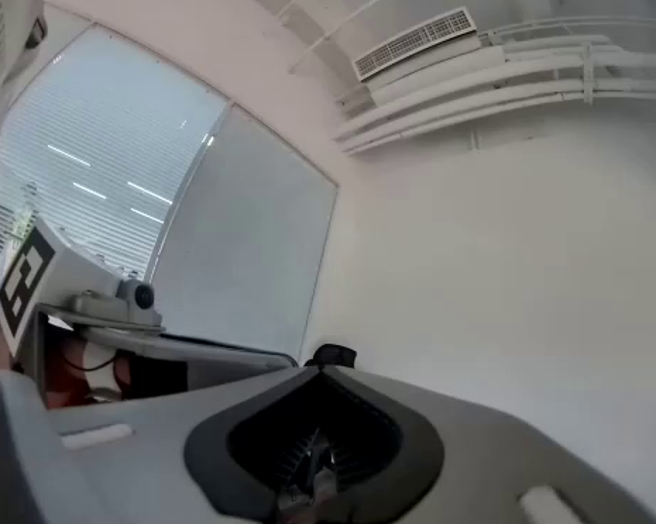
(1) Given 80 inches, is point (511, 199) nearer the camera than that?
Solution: yes
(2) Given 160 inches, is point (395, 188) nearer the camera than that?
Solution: yes
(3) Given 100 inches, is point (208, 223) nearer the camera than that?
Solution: yes
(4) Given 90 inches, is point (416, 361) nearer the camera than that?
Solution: yes
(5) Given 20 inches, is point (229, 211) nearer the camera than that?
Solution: no
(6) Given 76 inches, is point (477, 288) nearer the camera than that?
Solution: yes
